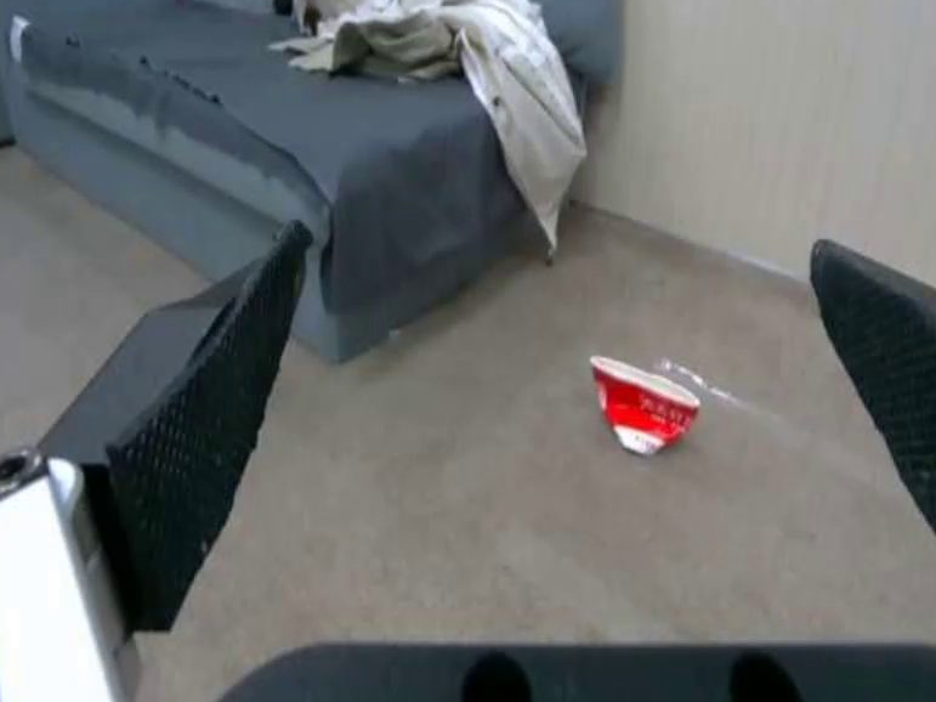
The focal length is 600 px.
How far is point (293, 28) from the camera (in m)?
1.46
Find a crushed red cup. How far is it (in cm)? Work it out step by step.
Pixel: (650, 412)
Opposite edges: (598, 397), (690, 428)
Size in pixels = √((690 - 598)² + (428 - 397)²) = 97 px
Actual size ≈ 13.0 cm
Depth = focal length × actual size / size in pixels = 600 × 13.0 / 97 = 80.4 cm
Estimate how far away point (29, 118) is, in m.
1.53
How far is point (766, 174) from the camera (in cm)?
121.9
